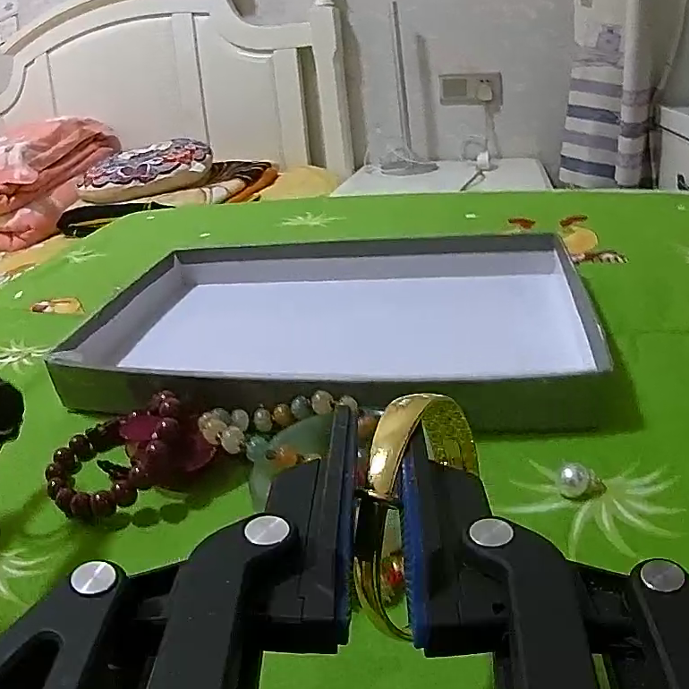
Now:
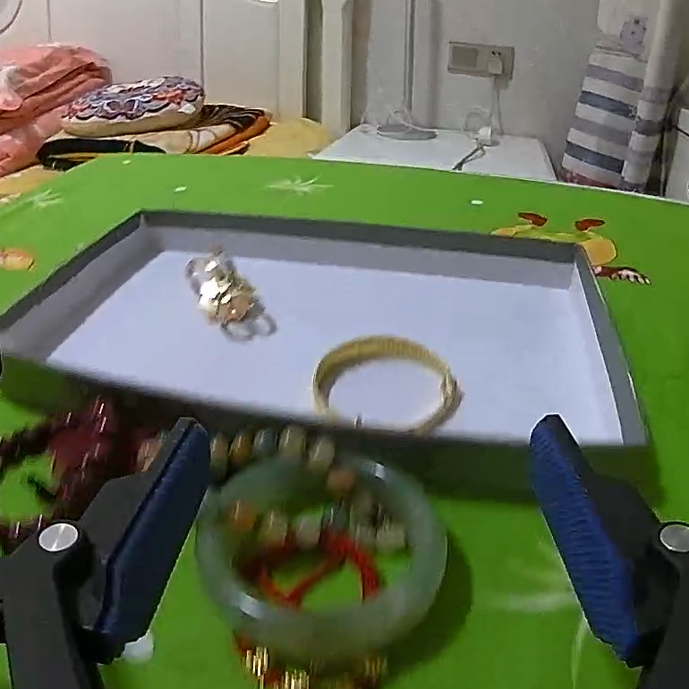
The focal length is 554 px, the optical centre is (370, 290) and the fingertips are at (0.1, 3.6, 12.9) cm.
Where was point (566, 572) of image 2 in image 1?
[556, 485]
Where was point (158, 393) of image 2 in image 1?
[211, 377]
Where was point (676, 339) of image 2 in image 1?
[652, 301]
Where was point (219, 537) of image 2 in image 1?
[269, 472]
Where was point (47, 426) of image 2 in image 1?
[116, 423]
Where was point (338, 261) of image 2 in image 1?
[351, 272]
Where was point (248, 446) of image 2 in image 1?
[287, 412]
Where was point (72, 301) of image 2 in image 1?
[127, 325]
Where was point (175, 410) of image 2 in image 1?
[227, 392]
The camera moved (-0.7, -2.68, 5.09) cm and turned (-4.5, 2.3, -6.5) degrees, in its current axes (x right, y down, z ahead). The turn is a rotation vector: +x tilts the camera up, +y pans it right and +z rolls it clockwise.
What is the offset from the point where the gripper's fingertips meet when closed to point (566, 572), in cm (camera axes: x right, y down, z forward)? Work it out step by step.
Match in image 1: (556, 485)
Lens distortion: too large to triangulate
Depth by eye ≈ 16.1 cm
Right of the camera ≈ 6.6 cm
Down from the camera ≈ 9.5 cm
Offset = (right, down, depth) − fingertips = (6.6, 9.5, 16.1) − (0.1, 3.6, 12.9) = (6.5, 5.9, 3.2) cm
Would the fingertips close on that exact spot? no
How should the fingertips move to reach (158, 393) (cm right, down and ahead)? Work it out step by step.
Match in image 1: (211, 377)
Lens distortion: large, but it mostly cancels out here
With the camera's turn undone = (211, 377) rotated by (4.5, -2.3, 6.5) degrees = (182, 314)
Disparity in y = 314 − 393 = -79 px
Pixels from centre = 314 − 290 = 24 px
Depth = (focal length × move down − pixels from centre × move ahead) ÷ disparity = (554 × (-2.68) − 24 × 5.09) ÷ (-79) = (-1484.72 − 122.16) ÷ (-79) = -1606.88 ÷ (-79) = 20.3 cm
Right of the camera ≈ -8.3 cm
Down from the camera ≈ 4.0 cm
Offset = (right, down, depth) − fingertips = (-8.3, 4.0, 20.3) − (0.1, 3.6, 12.9) = (-8.4, 0.4, 7.4) cm
Would the fingertips close on that exact spot? no
